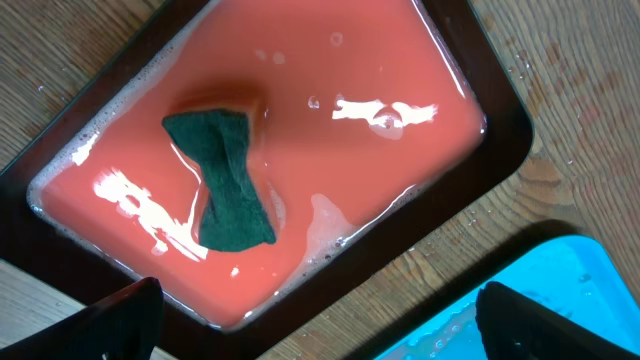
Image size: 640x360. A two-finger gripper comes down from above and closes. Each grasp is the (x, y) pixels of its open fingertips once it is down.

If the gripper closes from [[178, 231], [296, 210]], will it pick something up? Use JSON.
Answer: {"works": true}

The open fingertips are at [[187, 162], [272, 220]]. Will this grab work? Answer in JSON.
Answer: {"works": false, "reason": "finger_hits_object"}

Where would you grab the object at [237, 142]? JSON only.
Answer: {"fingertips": [[187, 182], [272, 168]]}

